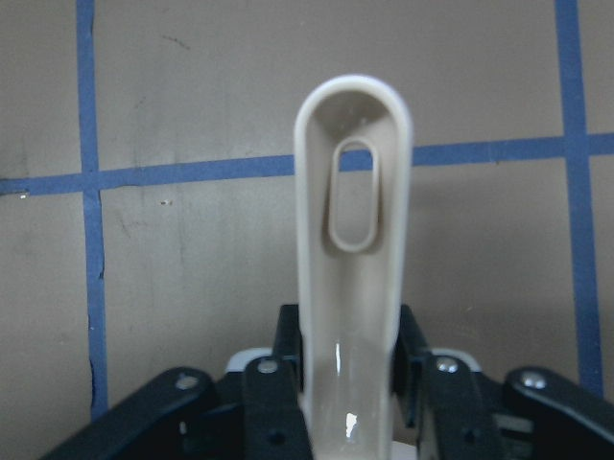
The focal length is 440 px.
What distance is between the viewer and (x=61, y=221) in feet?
0.794

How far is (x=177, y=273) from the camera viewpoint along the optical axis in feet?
0.750

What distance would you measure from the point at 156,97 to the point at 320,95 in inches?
5.49

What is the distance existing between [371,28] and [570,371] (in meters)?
0.187

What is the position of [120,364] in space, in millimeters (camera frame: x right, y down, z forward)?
(-99, 70, 229)

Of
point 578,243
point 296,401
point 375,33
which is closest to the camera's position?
point 296,401

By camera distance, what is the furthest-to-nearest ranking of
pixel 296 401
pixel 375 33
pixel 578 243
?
pixel 375 33, pixel 578 243, pixel 296 401

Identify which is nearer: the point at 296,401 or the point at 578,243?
the point at 296,401

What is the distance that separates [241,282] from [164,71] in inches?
4.79

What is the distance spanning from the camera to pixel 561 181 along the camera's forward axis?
203mm

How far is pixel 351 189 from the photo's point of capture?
0.217 meters

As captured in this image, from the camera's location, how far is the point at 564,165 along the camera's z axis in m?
0.204

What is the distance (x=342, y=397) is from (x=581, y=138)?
0.159 m

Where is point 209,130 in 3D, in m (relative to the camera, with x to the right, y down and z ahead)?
(-0.053, -0.051, 0.233)

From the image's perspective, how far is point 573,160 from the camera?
20.3cm

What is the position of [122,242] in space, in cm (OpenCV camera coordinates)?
(-10.0, 0.8, 23.5)

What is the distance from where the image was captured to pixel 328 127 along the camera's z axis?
150mm

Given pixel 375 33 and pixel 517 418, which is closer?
pixel 517 418

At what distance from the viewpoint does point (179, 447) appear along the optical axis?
0.095m

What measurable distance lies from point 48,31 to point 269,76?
0.136 metres

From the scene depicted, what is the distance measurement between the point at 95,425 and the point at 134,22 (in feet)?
0.746

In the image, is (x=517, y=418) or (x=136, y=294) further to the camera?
(x=136, y=294)

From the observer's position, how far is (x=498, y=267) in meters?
0.204
